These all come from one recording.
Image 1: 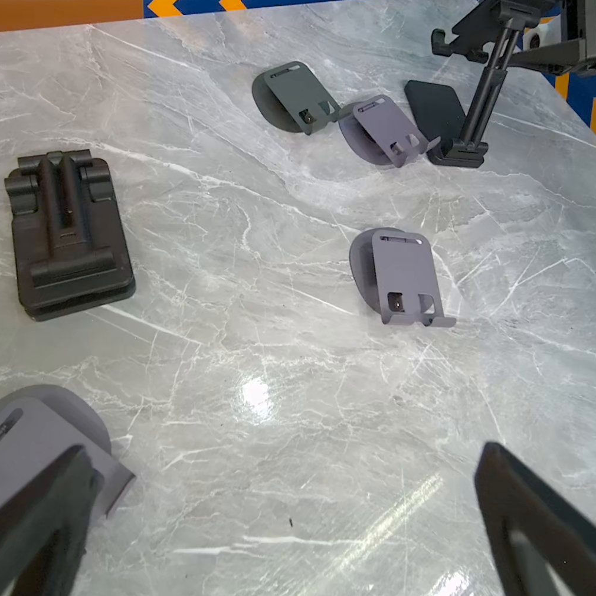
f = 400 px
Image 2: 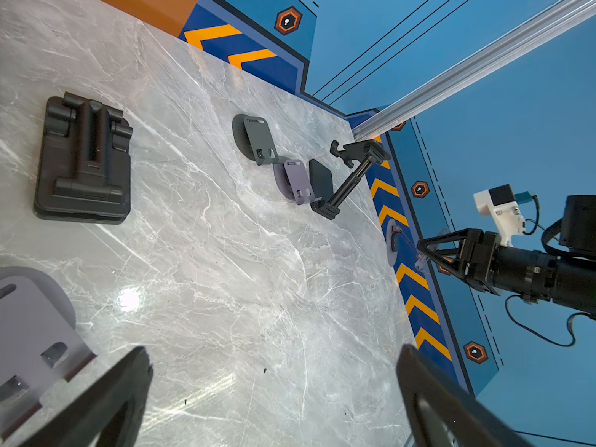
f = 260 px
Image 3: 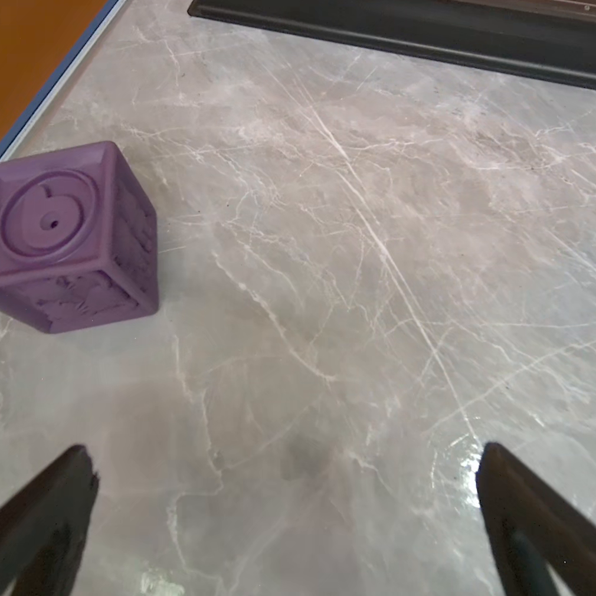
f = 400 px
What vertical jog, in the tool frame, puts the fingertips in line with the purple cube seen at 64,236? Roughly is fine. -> 2cm up.
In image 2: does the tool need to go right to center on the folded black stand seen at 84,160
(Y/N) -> N.
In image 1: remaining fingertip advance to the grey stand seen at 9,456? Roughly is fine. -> 8cm.
